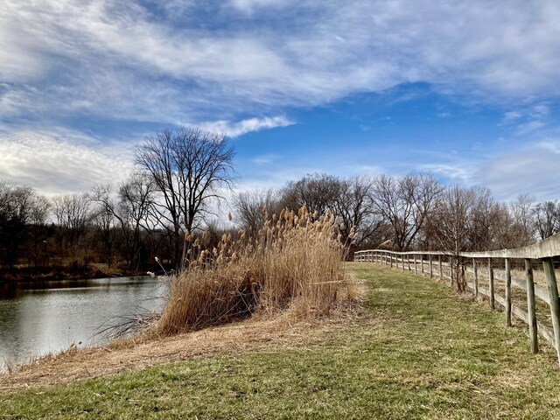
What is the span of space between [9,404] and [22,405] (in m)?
0.18

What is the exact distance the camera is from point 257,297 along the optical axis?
8.51 meters

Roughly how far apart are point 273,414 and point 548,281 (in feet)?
8.93

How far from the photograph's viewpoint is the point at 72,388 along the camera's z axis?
3.91 meters

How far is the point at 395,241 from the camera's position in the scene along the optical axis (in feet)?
147

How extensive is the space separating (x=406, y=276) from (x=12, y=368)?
36.6ft

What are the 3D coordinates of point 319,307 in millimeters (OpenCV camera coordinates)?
(718, 1759, 7266)

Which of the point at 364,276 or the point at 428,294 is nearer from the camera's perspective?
the point at 428,294

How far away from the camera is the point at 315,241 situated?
28.0ft

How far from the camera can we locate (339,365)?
4070 mm

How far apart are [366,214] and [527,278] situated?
43.4 metres

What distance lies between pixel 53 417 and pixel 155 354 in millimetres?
2163

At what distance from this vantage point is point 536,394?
3100mm

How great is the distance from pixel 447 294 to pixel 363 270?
26.3 feet

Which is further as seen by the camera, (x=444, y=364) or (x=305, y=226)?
(x=305, y=226)

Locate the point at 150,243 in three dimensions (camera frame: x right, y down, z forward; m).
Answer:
(-13.88, 3.62, 43.34)

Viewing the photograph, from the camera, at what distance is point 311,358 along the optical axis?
174 inches

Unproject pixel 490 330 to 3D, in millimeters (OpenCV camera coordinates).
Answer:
(2845, 1627, 5449)

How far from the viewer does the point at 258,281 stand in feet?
28.7

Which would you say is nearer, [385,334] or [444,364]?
[444,364]

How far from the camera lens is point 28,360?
7.91 meters

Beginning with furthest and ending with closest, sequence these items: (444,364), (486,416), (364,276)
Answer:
(364,276) → (444,364) → (486,416)

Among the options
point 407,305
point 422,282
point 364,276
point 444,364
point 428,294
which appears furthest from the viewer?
point 364,276
